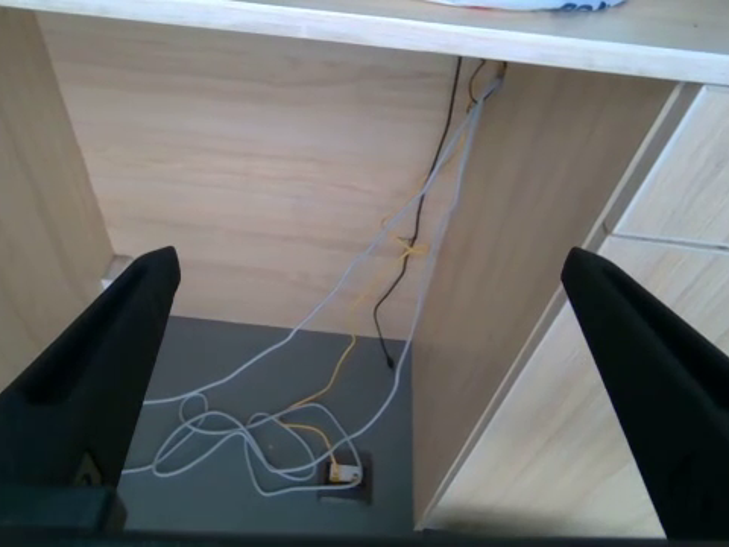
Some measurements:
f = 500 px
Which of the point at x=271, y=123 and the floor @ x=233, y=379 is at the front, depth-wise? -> the point at x=271, y=123
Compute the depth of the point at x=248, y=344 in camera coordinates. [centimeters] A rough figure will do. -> 122 cm
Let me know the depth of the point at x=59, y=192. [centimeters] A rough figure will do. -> 89 cm
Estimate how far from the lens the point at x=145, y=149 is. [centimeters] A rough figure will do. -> 93 cm
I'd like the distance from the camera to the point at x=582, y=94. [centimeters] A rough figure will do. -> 50 cm
